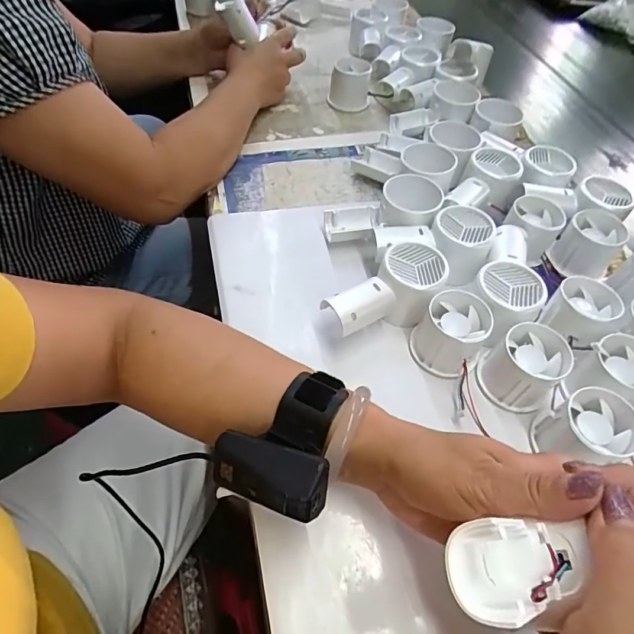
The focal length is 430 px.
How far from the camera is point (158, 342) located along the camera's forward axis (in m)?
0.30

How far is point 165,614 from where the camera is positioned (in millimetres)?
465

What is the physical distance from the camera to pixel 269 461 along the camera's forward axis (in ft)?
0.81

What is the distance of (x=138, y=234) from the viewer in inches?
24.18

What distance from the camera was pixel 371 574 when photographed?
27.7 centimetres

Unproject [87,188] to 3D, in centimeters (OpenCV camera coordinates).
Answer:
(-21.3, -11.9, 40.2)

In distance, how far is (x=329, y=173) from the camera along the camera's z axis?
1.707 ft

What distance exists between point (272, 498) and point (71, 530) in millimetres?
298

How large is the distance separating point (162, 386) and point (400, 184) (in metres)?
0.30

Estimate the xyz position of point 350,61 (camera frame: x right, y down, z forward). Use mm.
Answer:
(46, -349, 593)

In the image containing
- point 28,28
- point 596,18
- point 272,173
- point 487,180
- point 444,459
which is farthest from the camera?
point 596,18

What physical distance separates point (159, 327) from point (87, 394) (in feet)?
0.23

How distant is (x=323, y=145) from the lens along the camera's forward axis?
21.89 inches

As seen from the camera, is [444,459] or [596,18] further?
[596,18]

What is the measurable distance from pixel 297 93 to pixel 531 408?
518 millimetres

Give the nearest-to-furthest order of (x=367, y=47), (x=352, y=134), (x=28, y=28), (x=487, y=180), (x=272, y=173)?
(x=28, y=28) < (x=487, y=180) < (x=272, y=173) < (x=352, y=134) < (x=367, y=47)

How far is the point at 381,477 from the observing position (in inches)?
10.06

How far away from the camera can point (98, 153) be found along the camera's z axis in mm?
376

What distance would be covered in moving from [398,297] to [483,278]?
73 mm

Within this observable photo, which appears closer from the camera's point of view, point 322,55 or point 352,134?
point 352,134

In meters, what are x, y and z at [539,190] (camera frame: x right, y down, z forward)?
(0.232, -0.132, 0.452)

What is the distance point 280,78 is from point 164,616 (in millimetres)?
650
